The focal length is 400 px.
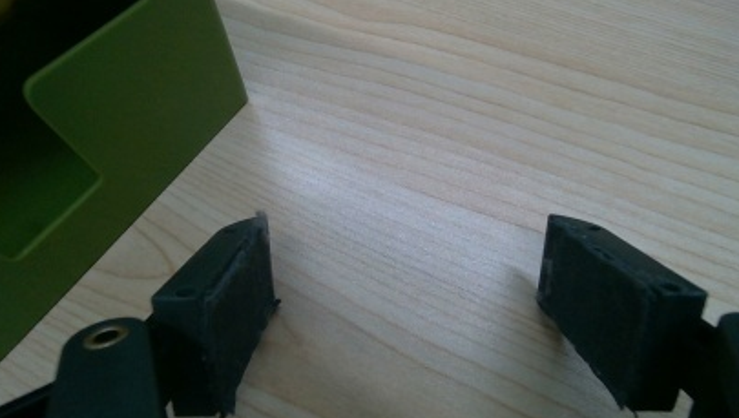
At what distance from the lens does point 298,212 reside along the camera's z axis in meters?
0.132

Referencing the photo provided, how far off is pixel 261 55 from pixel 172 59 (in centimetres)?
6.0

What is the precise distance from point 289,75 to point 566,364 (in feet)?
0.471

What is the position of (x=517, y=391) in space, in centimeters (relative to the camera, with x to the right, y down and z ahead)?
(3.9, 4.7, 10.2)

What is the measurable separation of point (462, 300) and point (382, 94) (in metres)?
0.088

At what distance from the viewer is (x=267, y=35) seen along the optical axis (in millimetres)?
179

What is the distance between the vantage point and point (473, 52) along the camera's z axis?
0.170 metres

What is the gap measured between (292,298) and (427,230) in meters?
0.047

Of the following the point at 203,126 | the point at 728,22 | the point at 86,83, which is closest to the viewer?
the point at 86,83

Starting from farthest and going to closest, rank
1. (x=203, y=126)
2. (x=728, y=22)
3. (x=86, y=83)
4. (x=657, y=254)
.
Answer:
(x=728, y=22) > (x=203, y=126) > (x=657, y=254) > (x=86, y=83)

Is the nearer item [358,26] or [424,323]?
[424,323]

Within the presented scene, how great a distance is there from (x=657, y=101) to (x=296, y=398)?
0.167 metres

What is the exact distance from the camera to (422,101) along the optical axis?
0.157m

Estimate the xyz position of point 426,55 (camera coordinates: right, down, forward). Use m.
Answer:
(0.024, -0.066, 0.170)

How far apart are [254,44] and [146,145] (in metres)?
0.076

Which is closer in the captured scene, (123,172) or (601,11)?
(123,172)

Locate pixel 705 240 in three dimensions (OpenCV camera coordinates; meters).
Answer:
(0.105, 0.010, 0.121)

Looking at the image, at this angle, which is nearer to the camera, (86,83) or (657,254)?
(86,83)

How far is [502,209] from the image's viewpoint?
5.13 inches

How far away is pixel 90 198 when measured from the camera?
0.376ft

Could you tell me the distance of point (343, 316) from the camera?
0.373ft

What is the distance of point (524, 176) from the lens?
0.137m

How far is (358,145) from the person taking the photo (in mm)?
146
